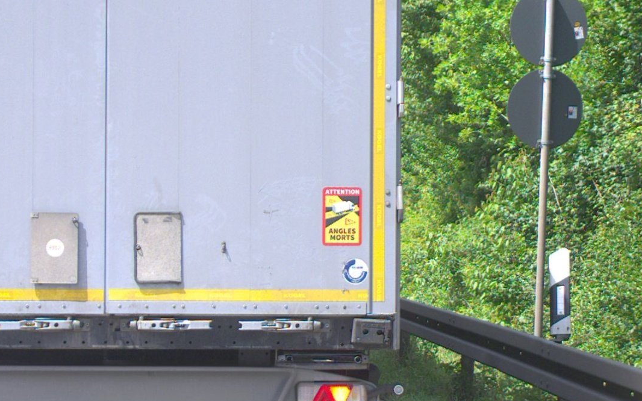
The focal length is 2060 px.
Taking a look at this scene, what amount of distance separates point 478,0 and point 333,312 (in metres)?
17.5

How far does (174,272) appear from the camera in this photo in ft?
29.6

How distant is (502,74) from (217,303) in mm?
18682

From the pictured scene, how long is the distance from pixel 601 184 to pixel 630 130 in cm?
78

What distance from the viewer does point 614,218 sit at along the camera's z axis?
23.3 m

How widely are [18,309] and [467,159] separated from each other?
31.9m

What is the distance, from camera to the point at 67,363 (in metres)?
12.3

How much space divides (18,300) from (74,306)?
24 centimetres

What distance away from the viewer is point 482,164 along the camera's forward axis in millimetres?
36816

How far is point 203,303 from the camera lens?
8792 mm

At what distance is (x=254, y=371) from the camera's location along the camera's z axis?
1079cm

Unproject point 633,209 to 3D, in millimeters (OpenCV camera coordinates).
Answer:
(3198, 95, 21309)

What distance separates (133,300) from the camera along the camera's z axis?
8756mm

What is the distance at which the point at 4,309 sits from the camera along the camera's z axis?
8.72 metres

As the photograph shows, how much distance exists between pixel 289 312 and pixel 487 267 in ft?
69.4

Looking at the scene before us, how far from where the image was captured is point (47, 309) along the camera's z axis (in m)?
8.74

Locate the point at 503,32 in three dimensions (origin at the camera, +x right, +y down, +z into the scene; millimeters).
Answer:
(2293, -2096, 26191)

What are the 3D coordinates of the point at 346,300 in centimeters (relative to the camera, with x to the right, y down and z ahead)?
(11, 42, 881)
